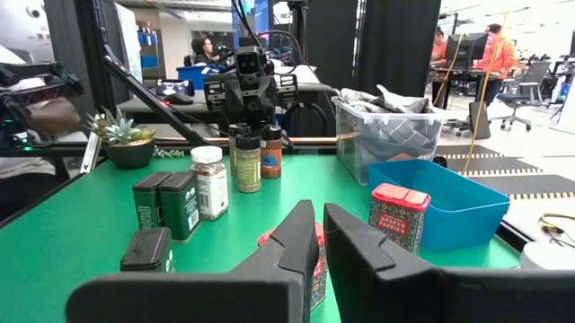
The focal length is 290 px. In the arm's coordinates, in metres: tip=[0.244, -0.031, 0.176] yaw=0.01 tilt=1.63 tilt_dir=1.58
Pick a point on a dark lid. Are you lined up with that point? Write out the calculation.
Dark lid: at (148, 184)
Where the gripper would land, going straight down: below the picture
Offset right in the picture ≈ -0.193 m
Offset up in the picture ≈ 0.254 m
Picture right, in the arm's axes = (cos(yaw), sin(yaw)) = (cos(0.01), sin(0.01)) = (1.000, 0.010)
Picture up, in the arm's axes = (-sin(yaw), cos(yaw)) = (-0.010, 1.000)
Move = offset right * picture right + offset up * picture up = -0.193 * (1.000, 0.010) + 0.254 * (-0.010, 1.000) = (-0.196, 0.252) m
Target = tip + move = (0.244, -0.031) + (-0.196, 0.252) = (0.048, 0.221) m
Distance to move = sqrt((-0.196)^2 + 0.252^2) = 0.319 m
Lined up (within 0.02 m)? 0.319 >= 0.02, so no
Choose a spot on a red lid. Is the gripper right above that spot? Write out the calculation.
Red lid: at (393, 194)
Where the gripper would land, going straight down: below the picture
Offset right in the picture ≈ 0.121 m
Offset up in the picture ≈ 0.241 m
Picture right, in the arm's axes = (cos(yaw), sin(yaw)) = (cos(0.01), sin(0.01)) = (1.000, 0.010)
Picture up, in the arm's axes = (-sin(yaw), cos(yaw)) = (-0.010, 1.000)
Move = offset right * picture right + offset up * picture up = 0.121 * (1.000, 0.010) + 0.241 * (-0.010, 1.000) = (0.119, 0.242) m
Target = tip + move = (0.244, -0.031) + (0.119, 0.242) = (0.363, 0.211) m
Distance to move = sqrt(0.119^2 + 0.242^2) = 0.270 m
Lined up (within 0.02 m)? 0.270 >= 0.02, so no
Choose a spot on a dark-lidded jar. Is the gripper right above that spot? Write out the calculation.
Dark-lidded jar: at (248, 155)
Where the gripper would land, going straight down: below the picture
Offset right in the picture ≈ -0.085 m
Offset up in the picture ≈ 0.406 m
Picture right, in the arm's axes = (cos(yaw), sin(yaw)) = (cos(0.01), sin(0.01)) = (1.000, 0.010)
Picture up, in the arm's axes = (-sin(yaw), cos(yaw)) = (-0.010, 1.000)
Move = offset right * picture right + offset up * picture up = -0.085 * (1.000, 0.010) + 0.406 * (-0.010, 1.000) = (-0.089, 0.405) m
Target = tip + move = (0.244, -0.031) + (-0.089, 0.405) = (0.155, 0.374) m
Distance to move = sqrt((-0.089)^2 + 0.405^2) = 0.415 m
Lined up (within 0.02 m)? 0.415 >= 0.02, so no
